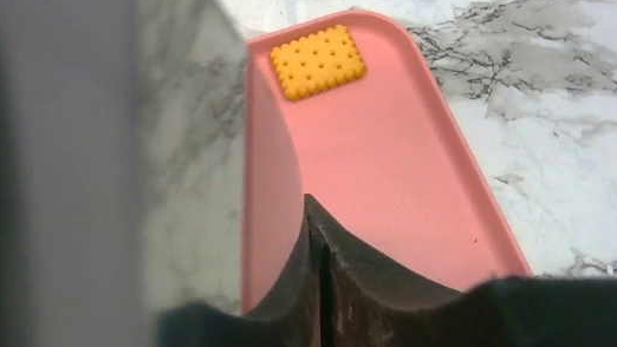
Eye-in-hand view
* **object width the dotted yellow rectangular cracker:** 47 mm.
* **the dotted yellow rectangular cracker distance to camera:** 256 mm.
